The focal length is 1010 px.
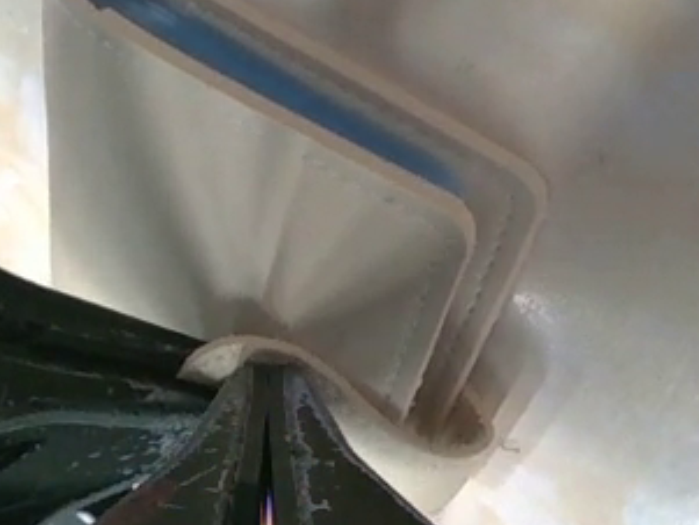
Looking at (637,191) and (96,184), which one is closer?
(637,191)

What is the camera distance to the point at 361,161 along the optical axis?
0.119 metres

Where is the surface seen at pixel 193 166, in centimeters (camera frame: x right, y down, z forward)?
(-2.1, -1.3, 13.3)

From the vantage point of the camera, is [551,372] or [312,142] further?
[551,372]

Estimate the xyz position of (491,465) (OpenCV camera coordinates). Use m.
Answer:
(0.022, 0.032, 0.161)

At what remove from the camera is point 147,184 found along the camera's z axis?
141 mm

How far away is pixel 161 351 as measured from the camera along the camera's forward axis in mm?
141

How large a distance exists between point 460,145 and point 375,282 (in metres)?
0.020

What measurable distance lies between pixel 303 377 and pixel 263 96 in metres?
0.039

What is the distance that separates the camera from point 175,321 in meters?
0.153

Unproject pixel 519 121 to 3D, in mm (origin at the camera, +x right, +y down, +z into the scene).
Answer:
(21, -17, 124)

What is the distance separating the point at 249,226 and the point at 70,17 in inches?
1.42

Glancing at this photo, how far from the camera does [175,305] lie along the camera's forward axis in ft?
0.495

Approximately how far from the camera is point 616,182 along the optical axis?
0.396ft

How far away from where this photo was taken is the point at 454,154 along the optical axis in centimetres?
12.4

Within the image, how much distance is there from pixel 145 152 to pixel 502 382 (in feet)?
0.202

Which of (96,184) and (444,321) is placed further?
(96,184)

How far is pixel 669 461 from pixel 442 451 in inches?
1.23

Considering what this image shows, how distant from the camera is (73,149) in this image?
0.147 m

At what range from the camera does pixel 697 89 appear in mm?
109

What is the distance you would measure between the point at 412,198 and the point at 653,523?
6.5 cm
